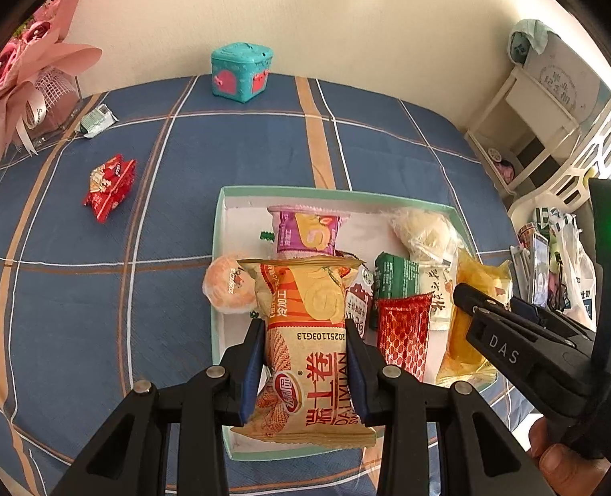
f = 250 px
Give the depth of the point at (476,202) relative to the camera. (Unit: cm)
It's about 36.3 cm away.

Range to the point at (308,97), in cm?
Somewhere near 37.2 cm.

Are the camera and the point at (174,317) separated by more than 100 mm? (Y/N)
Y

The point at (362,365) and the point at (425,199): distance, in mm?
Approximately 303 mm.

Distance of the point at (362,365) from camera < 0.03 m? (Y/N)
N

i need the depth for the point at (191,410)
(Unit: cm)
Somewhere near 5.4 cm.

